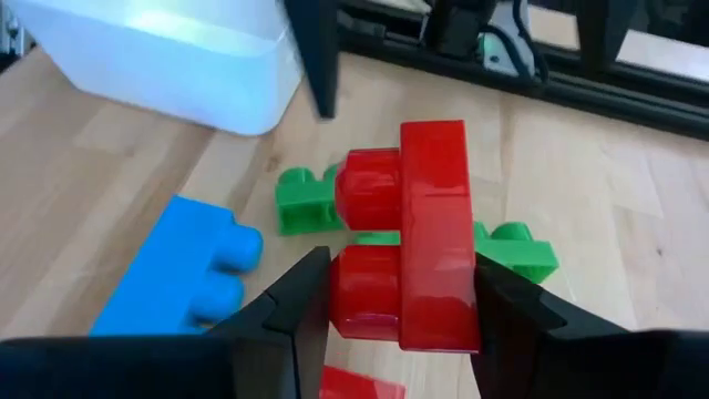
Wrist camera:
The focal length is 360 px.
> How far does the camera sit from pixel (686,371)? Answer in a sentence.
In this image, the depth of pixel (686,371) is roughly 0.037 metres.
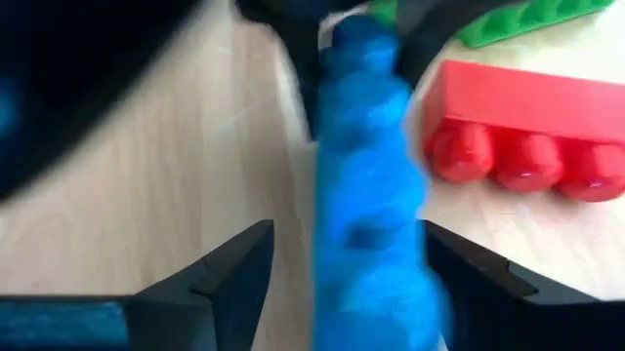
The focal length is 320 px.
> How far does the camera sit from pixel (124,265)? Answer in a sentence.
In this image, the depth of pixel (124,265) is roughly 0.146 metres.
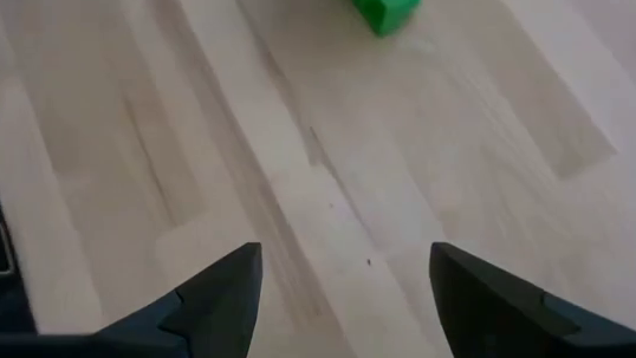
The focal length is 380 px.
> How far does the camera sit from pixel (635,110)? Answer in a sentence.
In this image, the depth of pixel (635,110) is roughly 0.294 metres.
